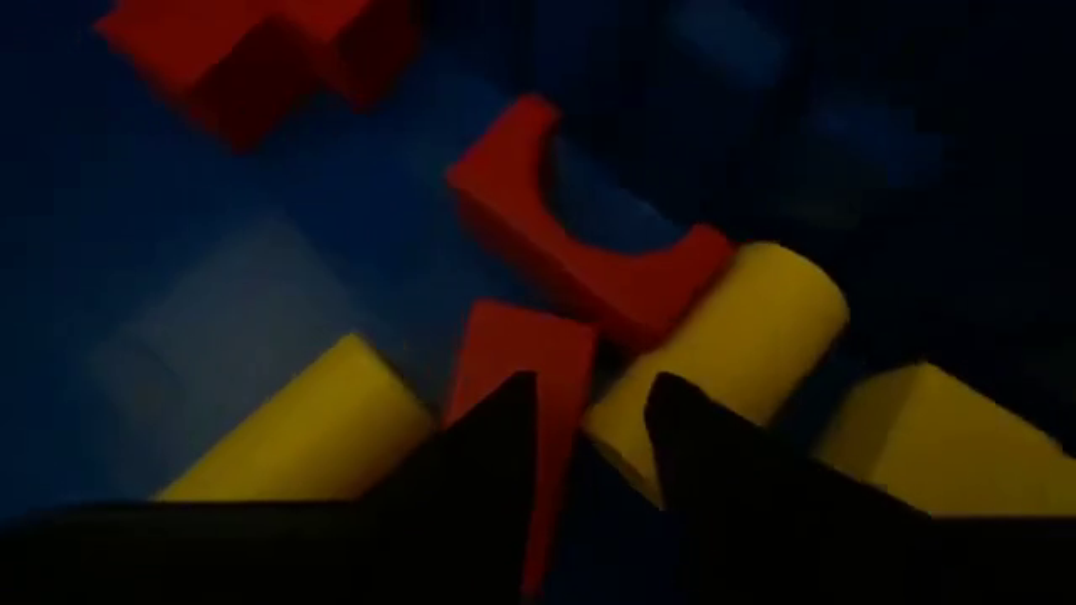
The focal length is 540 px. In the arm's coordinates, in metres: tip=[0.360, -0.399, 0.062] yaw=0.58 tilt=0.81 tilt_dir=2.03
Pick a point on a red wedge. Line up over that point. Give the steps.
Red wedge: at (535, 357)
Where the gripper would land: (597, 396)
Offset right in the picture ≈ -0.012 m
Offset up in the picture ≈ 0.008 m
Picture right, in the arm's axes = (cos(yaw), sin(yaw)) = (cos(0.58), sin(0.58)) = (0.836, 0.548)
Picture up, in the arm's axes = (-sin(yaw), cos(yaw)) = (-0.548, 0.836)
Move = offset right * picture right + offset up * picture up = -0.012 * (0.836, 0.548) + 0.008 * (-0.548, 0.836) = (-0.014, 0.000) m
New position = tip + move = (0.360, -0.399) + (-0.014, 0.000) = (0.346, -0.399) m
Length of the move = sqrt((-0.014)^2 + 0.000^2) = 0.014 m
Already lined up (within 0.02 m)? 0.014 < 0.02, so yes
